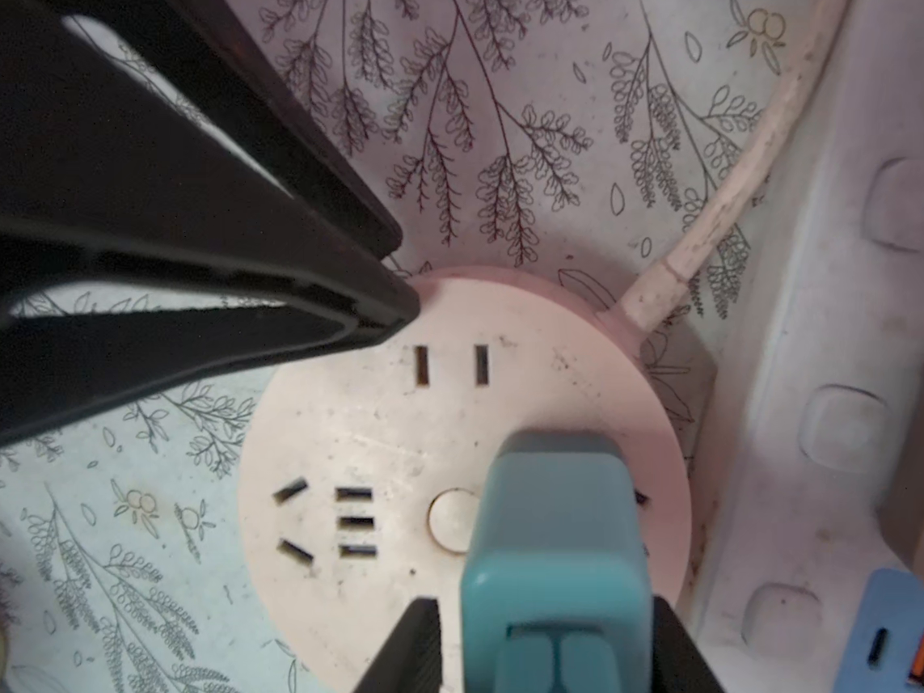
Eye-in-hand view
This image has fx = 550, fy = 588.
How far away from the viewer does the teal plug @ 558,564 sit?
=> 7.2 cm
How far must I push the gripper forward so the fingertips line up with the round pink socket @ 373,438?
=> 3.2 cm
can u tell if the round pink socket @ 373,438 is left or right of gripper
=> left
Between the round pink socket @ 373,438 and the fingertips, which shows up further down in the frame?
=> the fingertips
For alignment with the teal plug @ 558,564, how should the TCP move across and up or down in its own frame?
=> 0.4 cm to the right; 2.8 cm up
